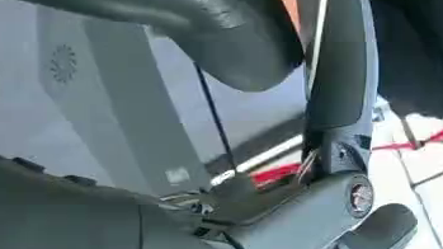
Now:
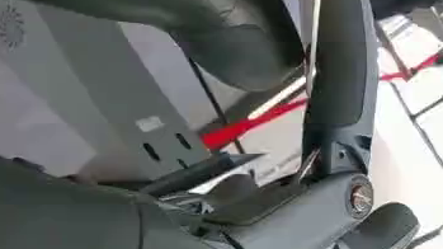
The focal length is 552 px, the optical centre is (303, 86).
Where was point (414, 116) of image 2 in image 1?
[415, 184]
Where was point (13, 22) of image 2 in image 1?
[66, 59]
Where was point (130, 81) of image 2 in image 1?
[164, 132]
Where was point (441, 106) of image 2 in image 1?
[442, 177]
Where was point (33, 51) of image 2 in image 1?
[80, 91]
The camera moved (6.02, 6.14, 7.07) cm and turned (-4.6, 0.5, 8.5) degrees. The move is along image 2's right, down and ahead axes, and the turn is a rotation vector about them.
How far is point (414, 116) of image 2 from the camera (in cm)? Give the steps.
Same point in image 1: (415, 184)
Lens distortion: small
Without the rotation = (415, 184) rotated by (4.6, -0.5, -8.5) degrees = (419, 122)
Parallax in y = 122 - 116 = 6 px, too small to triangulate
Depth by eye: about 575.1 cm
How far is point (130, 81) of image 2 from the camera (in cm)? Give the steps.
Same point in image 1: (164, 132)
Lens distortion: small
Without the rotation = (164, 132) rotated by (4.6, -0.5, -8.5) degrees = (165, 108)
Parallax in x = 165 - 130 = 35 px
Pixels from centre = 165 - 303 = -138 px
Depth = (focal length * move right - pixels from centre * move ahead) / parallax = (552 * 6.02 - (-138) * 7.07) / 35 = (3323.04 - (-975.66)) / 35 = 4298.7 / 35 = 122.8 cm
